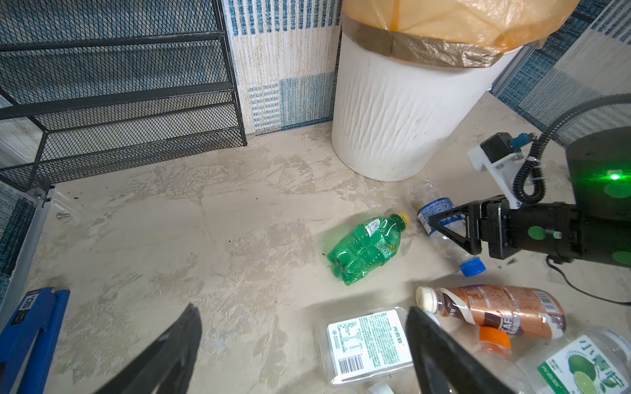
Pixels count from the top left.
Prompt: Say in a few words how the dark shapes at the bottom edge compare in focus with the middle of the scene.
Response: Blurrier than the middle

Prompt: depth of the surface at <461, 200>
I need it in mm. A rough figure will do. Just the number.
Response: 441

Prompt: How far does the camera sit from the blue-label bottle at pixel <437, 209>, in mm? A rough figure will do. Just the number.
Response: 362

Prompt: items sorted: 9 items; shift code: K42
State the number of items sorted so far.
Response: 9 items

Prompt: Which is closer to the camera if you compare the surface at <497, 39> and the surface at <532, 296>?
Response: surface at <497, 39>

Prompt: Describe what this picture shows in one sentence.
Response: A black robot gripper reaches in from the right over a pale, mottled surface scattered with plastic bottles and a clear labelled container, with a white bin and a black mesh rack behind them.

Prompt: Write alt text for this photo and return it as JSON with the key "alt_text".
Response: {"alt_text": "Robot gripper beside several plastic bottles on a pale surface, with a lined white bin and a black mesh rack in the background"}

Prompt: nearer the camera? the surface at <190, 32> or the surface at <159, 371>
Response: surface at <159, 371>

